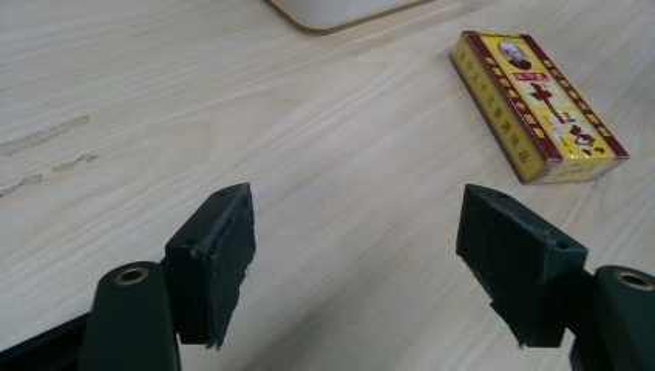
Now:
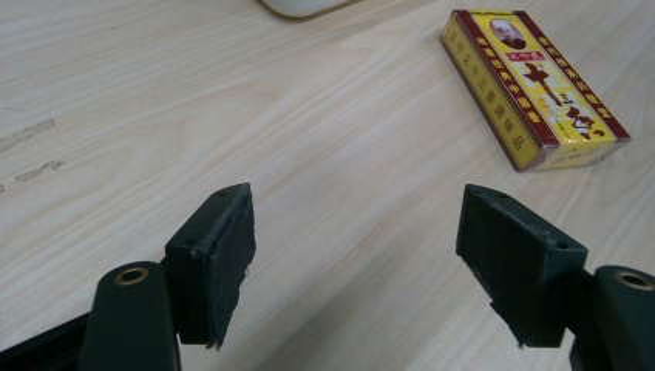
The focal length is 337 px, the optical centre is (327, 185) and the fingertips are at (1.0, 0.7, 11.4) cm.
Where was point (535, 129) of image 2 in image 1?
[540, 144]
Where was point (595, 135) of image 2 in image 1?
[596, 152]
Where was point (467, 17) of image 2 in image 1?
[476, 38]
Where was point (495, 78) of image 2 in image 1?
[502, 95]
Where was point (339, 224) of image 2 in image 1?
[355, 225]
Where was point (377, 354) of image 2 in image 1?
[387, 351]
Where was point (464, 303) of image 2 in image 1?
[474, 303]
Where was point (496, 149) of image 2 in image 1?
[503, 161]
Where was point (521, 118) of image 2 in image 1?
[527, 133]
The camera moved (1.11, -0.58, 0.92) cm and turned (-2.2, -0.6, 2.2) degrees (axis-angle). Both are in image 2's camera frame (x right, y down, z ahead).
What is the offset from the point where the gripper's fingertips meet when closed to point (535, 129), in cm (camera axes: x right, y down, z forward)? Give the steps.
Same point in image 1: (540, 144)
Lens distortion: small
Without the rotation = (540, 144) rotated by (2.2, 0.6, -2.2) degrees = (544, 122)
Parallax in x = 544 - 535 = 9 px, too small to triangulate
Depth ≈ 17.4 cm
Right of the camera ≈ 10.9 cm
Down from the camera ≈ -2.9 cm
Offset = (right, down, depth) - fingertips = (10.9, -2.9, 17.4) - (1.0, 0.7, 11.4) = (9.9, -3.6, 6.0) cm
Between the fingers? no
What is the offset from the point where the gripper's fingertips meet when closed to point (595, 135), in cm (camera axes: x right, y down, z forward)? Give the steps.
Same point in image 1: (596, 152)
Lens distortion: small
Without the rotation = (596, 152) rotated by (2.2, 0.6, -2.2) degrees = (601, 128)
Parallax in y = 128 - 135 = -7 px, too small to triangulate
Depth ≈ 17.8 cm
Right of the camera ≈ 14.3 cm
Down from the camera ≈ -2.7 cm
Offset = (right, down, depth) - fingertips = (14.3, -2.7, 17.8) - (1.0, 0.7, 11.4) = (13.3, -3.4, 6.4) cm
Between the fingers? no
